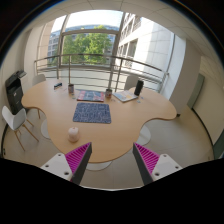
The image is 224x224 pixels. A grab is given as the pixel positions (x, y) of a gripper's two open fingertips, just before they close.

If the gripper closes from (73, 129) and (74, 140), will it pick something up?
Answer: No

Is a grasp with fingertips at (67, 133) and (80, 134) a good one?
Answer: Yes

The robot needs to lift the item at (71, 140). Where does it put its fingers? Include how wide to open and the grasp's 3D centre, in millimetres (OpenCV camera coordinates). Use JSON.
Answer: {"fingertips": [[67, 134], [80, 135]], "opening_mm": 87, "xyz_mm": [-248, 151, 513]}

